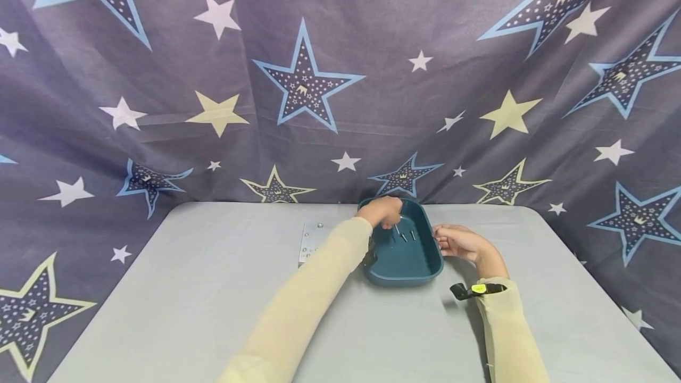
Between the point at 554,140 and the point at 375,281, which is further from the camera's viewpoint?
the point at 554,140

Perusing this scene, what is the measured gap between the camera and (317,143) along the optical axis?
0.54m

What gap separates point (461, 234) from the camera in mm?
525

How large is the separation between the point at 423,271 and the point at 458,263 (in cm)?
9.7

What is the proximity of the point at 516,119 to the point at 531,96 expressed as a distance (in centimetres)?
5.6

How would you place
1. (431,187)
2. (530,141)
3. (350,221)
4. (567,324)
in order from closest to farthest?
(350,221) → (567,324) → (530,141) → (431,187)

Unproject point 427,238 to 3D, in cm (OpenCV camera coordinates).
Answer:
(19.4, 12.7, 63.4)

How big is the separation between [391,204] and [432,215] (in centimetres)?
24.1

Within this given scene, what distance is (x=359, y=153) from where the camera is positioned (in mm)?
557

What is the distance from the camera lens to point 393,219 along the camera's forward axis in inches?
20.96

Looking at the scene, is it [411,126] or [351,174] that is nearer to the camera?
[411,126]

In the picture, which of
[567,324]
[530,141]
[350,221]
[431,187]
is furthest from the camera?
[431,187]

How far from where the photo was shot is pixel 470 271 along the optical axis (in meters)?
0.57

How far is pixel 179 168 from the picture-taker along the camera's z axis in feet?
1.92

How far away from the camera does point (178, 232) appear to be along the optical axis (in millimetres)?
622

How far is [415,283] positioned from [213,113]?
0.55 m

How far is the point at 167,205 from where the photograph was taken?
0.66 metres

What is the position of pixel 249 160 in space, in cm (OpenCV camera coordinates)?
(-24.1, -8.3, 62.5)

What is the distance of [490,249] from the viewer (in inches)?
19.26

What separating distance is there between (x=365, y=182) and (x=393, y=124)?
0.20 m

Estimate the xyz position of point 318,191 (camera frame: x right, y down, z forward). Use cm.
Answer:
(-7.8, -0.1, 67.0)

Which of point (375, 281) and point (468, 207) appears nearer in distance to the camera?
point (375, 281)

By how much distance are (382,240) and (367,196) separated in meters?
0.14
